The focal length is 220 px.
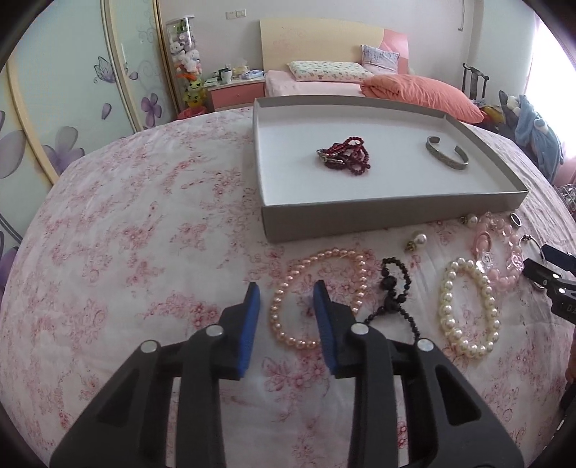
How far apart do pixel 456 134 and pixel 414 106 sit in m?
0.086

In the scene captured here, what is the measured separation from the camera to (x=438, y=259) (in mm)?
137

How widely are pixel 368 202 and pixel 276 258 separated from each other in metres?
0.068

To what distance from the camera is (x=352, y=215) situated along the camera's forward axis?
0.441ft

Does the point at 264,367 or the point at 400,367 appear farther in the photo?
the point at 264,367

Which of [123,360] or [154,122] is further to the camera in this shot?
[154,122]

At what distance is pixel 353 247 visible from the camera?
5.75 inches

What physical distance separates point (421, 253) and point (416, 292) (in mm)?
33

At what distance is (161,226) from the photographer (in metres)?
0.162

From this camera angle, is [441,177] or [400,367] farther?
[441,177]

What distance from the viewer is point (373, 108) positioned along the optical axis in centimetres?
26.6

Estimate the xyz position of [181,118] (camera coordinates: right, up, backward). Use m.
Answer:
(-0.862, 0.956, -1.483)

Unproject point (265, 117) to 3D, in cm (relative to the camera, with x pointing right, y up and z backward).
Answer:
(-2.8, 15.1, -25.7)

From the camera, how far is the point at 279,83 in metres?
1.326

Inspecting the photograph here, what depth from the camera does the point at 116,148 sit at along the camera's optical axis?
0.911ft

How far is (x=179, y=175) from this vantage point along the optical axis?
20.3cm

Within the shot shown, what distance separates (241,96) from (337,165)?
1.749 meters
